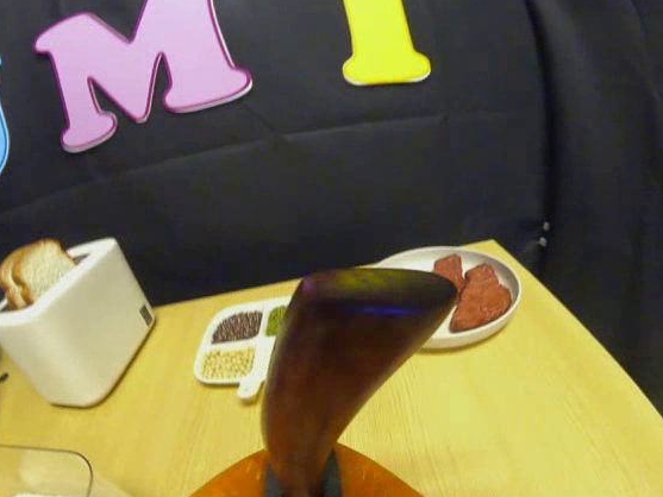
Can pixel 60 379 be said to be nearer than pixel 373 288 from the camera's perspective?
No

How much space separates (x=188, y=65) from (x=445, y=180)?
1.644 feet

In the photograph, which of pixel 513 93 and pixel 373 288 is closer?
pixel 373 288

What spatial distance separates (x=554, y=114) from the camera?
0.63 meters

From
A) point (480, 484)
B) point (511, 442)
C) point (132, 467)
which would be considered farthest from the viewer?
point (132, 467)

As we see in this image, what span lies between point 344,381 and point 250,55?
0.61 metres

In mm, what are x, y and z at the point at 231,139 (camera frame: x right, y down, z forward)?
(-160, -206, 592)

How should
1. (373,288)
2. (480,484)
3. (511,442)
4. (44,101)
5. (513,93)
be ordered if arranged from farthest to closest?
1. (513,93)
2. (44,101)
3. (511,442)
4. (480,484)
5. (373,288)

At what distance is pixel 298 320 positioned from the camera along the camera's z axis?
3.17 inches

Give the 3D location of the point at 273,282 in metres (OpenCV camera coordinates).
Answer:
(-0.108, 0.071, 0.703)

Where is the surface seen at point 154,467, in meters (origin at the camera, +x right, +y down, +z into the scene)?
(-0.167, 0.237, 0.279)

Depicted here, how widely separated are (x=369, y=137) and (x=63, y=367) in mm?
597

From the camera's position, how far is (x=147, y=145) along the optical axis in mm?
571

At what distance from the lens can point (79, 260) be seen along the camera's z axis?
0.45 meters

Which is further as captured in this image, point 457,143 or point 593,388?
point 457,143

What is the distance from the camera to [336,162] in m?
0.63

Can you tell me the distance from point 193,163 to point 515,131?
60.0 cm

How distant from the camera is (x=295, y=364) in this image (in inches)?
3.24

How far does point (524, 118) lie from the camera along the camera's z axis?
2.108 ft

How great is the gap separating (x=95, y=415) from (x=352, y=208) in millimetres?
546

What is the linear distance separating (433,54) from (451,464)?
0.67 m

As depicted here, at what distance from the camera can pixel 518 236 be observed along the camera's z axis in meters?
0.75

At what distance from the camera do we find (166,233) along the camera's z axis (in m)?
0.64
